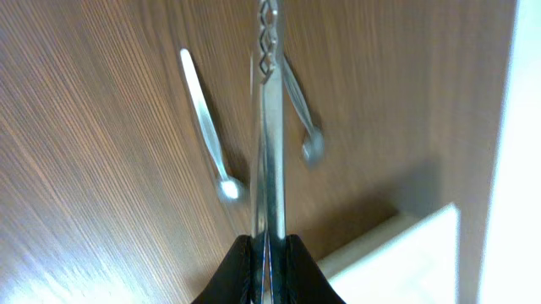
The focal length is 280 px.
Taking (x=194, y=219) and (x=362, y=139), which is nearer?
(x=194, y=219)

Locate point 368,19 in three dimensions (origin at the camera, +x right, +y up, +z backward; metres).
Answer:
(0.090, 0.123, -0.251)

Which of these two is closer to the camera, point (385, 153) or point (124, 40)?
point (124, 40)

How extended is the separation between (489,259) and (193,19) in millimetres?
621

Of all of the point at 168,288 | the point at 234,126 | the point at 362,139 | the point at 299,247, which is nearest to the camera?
the point at 299,247

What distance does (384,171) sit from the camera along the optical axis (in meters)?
0.320

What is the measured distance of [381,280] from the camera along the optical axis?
1.061 feet

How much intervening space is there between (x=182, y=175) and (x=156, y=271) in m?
0.093

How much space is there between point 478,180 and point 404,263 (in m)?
0.190

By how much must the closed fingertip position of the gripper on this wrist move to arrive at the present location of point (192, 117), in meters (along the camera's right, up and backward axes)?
(-0.061, 0.061, -0.120)

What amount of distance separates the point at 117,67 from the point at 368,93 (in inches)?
8.75

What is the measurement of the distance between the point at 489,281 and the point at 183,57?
65.9 cm

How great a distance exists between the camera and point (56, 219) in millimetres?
198

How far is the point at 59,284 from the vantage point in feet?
0.695

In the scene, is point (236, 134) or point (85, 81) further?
point (236, 134)

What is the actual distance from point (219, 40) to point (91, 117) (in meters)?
0.106

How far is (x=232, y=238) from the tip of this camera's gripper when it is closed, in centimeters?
17.9

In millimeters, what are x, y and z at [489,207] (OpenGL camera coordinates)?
(359, -90, -446)

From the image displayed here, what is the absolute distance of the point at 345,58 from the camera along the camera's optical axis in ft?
0.830

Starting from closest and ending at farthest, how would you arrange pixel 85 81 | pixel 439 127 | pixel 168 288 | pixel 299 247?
1. pixel 299 247
2. pixel 85 81
3. pixel 168 288
4. pixel 439 127

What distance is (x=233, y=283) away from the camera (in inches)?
2.45

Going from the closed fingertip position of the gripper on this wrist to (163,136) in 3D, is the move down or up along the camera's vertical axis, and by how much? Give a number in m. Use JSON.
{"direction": "up", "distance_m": 0.046}

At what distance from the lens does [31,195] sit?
0.187m

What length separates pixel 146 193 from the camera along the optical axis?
218 mm

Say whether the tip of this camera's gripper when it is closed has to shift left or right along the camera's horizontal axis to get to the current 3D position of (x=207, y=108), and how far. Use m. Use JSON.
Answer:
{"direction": "left", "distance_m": 0.049}

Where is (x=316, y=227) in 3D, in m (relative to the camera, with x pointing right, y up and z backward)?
(0.050, -0.083, -0.303)

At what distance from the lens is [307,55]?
0.778 feet
